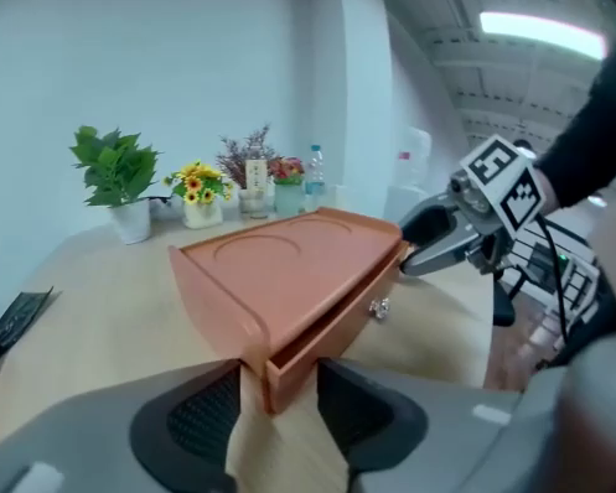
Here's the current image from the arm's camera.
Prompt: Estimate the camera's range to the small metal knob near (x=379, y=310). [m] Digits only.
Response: 0.198

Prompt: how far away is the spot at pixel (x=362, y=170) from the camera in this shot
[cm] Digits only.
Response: 113.9

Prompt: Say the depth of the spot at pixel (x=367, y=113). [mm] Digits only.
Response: 1008

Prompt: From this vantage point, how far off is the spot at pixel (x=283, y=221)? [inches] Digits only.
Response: 10.2

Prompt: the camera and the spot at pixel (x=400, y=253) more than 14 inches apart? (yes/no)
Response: no

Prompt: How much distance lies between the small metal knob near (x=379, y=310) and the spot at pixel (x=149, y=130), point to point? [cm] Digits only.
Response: 96.9

